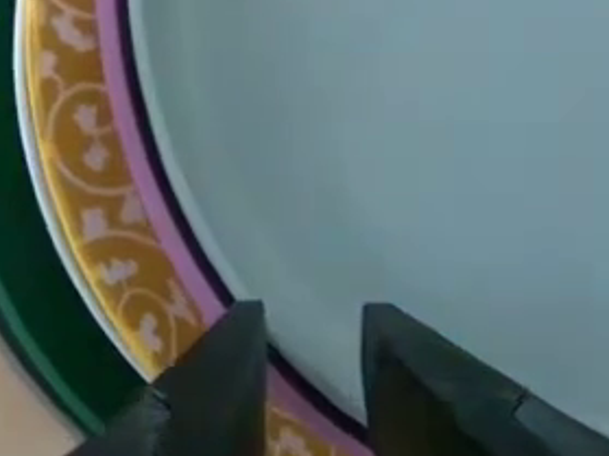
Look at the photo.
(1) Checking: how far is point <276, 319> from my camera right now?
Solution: about 4.8 in
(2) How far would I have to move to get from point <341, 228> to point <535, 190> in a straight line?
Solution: about 1.7 in
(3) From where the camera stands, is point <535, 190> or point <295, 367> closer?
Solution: point <295, 367>
